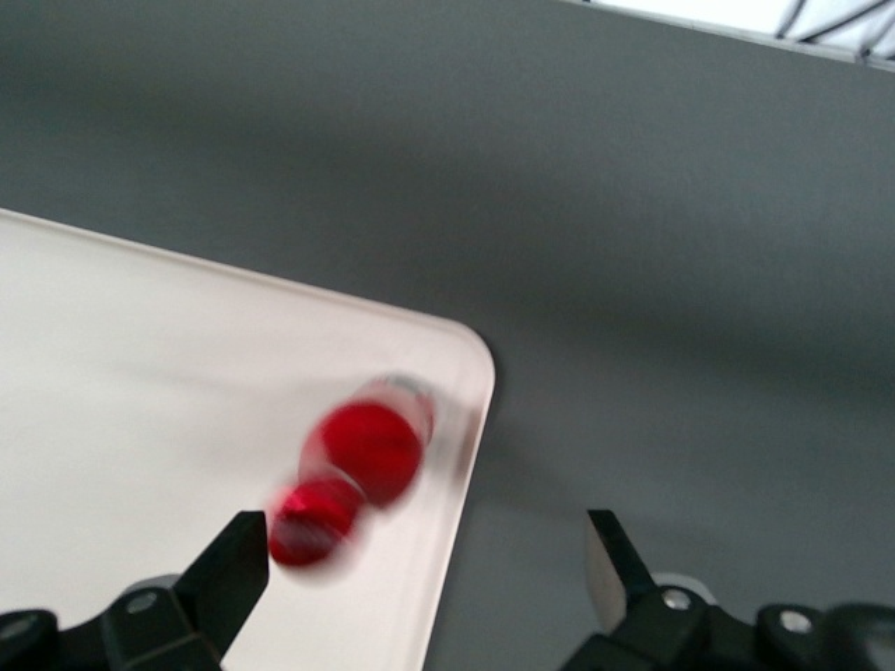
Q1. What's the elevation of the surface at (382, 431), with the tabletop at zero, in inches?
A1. It's 4.3 inches up.

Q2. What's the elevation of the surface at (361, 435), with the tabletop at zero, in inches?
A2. It's 4.4 inches up.

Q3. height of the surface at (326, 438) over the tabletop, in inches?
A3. Its height is 4.4 inches.

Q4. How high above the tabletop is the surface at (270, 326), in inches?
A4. It's 0.0 inches up.

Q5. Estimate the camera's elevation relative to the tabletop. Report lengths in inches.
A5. It's 13.3 inches up.

